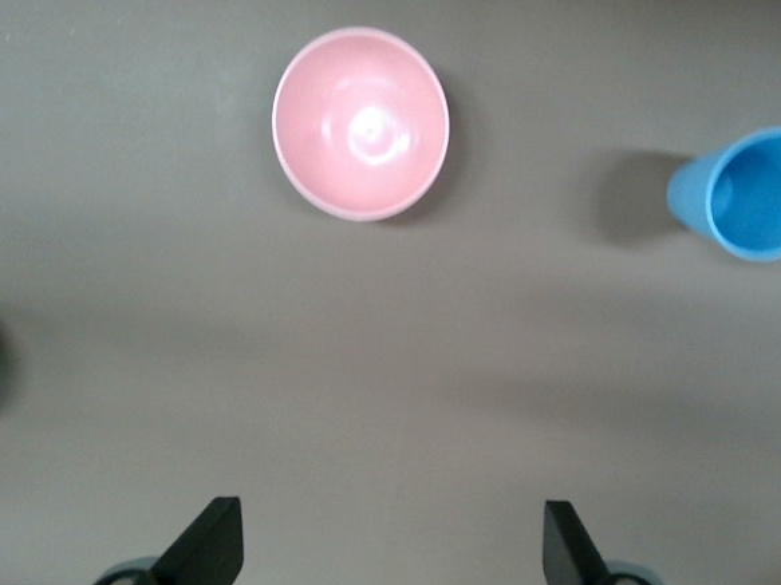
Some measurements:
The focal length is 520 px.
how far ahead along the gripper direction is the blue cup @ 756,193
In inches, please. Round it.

10 in.

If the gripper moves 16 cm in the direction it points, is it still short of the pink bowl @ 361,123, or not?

Yes.

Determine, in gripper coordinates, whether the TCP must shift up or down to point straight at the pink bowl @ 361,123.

Up.

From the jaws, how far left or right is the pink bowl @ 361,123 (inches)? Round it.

2 in left.

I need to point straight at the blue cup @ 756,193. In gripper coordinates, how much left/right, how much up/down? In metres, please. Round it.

0.27 m right; 0.13 m up.

